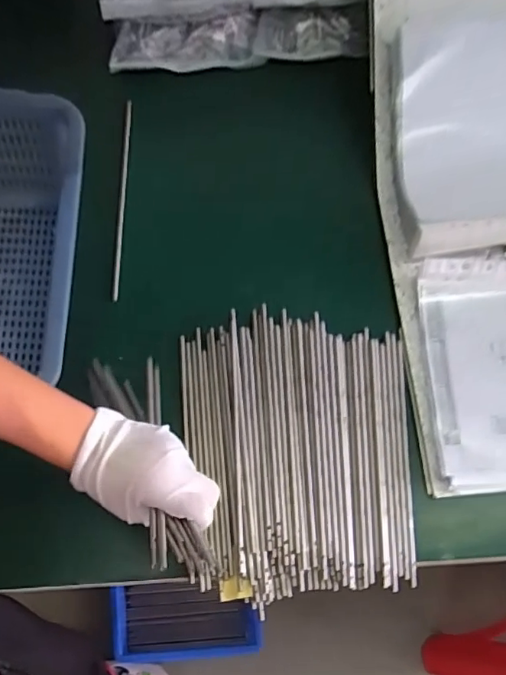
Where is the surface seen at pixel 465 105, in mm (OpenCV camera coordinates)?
(209, -199, 662)

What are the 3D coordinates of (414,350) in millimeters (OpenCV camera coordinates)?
(164, 32, 591)

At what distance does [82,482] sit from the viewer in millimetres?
387

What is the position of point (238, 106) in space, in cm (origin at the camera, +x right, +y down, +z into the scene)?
(-2.2, -23.4, 75.4)

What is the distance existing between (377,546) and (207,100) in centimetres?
54.7

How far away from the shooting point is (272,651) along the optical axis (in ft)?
3.233

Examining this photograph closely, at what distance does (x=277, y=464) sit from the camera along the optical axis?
1.657 ft

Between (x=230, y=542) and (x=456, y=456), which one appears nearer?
(x=230, y=542)

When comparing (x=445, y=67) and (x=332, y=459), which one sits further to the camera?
(x=445, y=67)

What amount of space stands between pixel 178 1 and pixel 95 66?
112 mm

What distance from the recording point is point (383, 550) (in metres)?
0.473

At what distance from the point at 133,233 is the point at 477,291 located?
43.8 cm

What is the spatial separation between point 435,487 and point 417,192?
1.116 ft

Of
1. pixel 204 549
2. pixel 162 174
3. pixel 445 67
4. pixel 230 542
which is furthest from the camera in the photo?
pixel 162 174

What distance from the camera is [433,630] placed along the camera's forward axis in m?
1.037

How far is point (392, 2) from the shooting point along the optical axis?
704 mm

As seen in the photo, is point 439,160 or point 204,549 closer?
point 204,549

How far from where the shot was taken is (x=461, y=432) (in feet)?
1.754

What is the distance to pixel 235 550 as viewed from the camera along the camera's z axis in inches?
18.11

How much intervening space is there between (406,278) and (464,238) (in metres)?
0.064

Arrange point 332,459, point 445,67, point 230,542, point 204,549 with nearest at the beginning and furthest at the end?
1. point 204,549
2. point 230,542
3. point 332,459
4. point 445,67

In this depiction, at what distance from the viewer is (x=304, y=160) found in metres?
0.765

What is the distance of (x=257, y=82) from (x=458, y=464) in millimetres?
493
